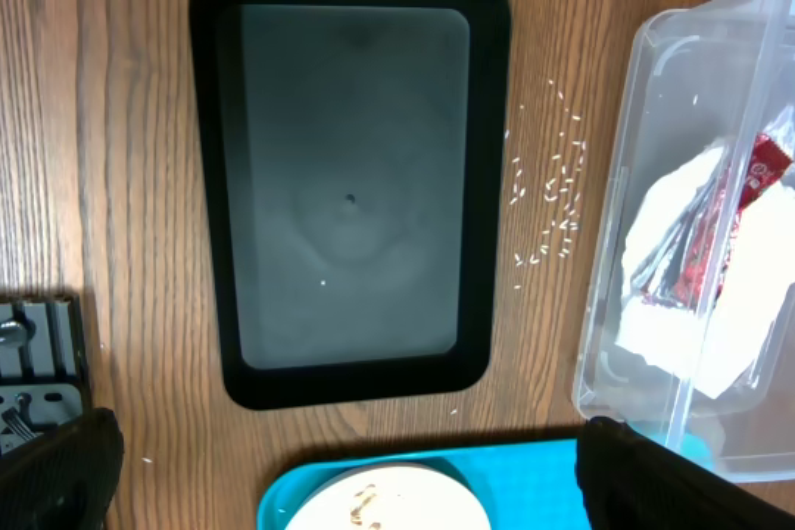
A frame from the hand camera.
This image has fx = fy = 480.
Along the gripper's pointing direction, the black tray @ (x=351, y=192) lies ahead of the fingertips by 25.2 cm.
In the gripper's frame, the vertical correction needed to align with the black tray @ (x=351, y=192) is 2.8 cm down.
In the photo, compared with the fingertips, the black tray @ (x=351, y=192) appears higher.
